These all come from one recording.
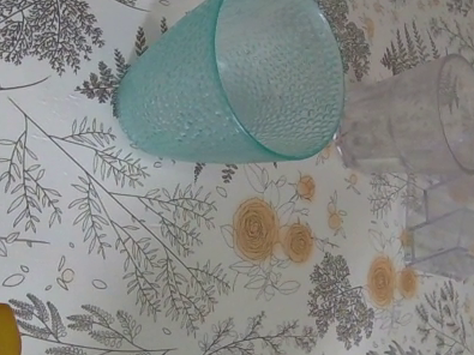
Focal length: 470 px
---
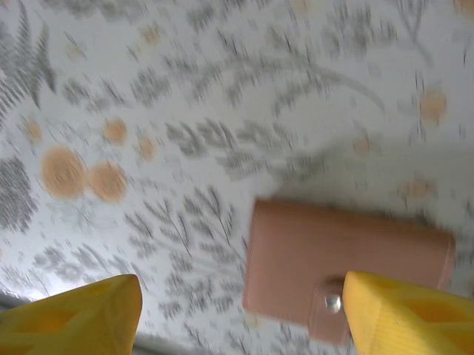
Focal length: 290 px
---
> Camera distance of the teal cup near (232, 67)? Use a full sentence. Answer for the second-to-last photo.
The distance from the camera to the teal cup near (232, 67) is 24.9cm.
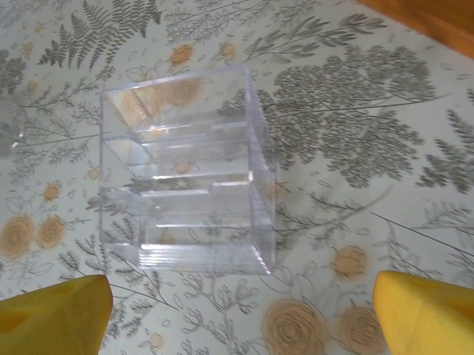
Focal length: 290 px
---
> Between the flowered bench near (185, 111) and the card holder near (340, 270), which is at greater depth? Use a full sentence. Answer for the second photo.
Of the pair the flowered bench near (185, 111) and the card holder near (340, 270), the one farther out is the flowered bench.
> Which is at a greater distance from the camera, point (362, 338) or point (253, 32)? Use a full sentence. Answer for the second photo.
Given point (362, 338) and point (253, 32), the farther one from the lens is point (253, 32).
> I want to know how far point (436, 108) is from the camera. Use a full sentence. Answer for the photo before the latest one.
Point (436, 108) appears at a camera distance of 15.7cm.
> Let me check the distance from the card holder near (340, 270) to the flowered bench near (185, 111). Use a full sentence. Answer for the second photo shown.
Taking depth into account, the card holder near (340, 270) and the flowered bench near (185, 111) are 13.6cm apart.
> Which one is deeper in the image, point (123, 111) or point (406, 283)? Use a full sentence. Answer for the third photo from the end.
From the camera's viewpoint, the farther of point (406, 283) and point (123, 111) is point (406, 283).
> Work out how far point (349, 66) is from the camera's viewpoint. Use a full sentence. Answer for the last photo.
The range from the camera to point (349, 66) is 21.2cm.
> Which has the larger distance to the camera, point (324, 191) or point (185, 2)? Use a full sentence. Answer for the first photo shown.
Of the pair point (324, 191) and point (185, 2), the one farther out is point (324, 191).
